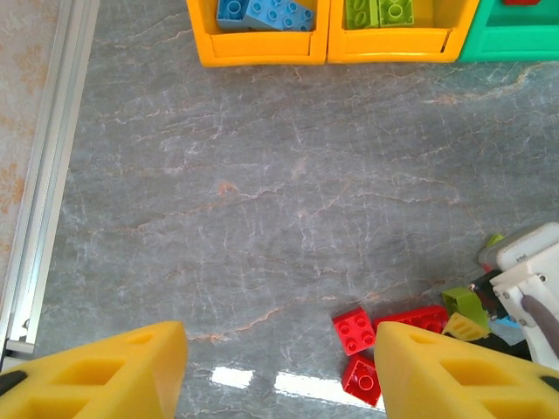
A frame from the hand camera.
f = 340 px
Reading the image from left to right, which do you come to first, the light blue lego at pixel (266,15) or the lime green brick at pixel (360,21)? the light blue lego
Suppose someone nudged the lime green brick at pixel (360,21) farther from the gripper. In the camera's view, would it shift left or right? right
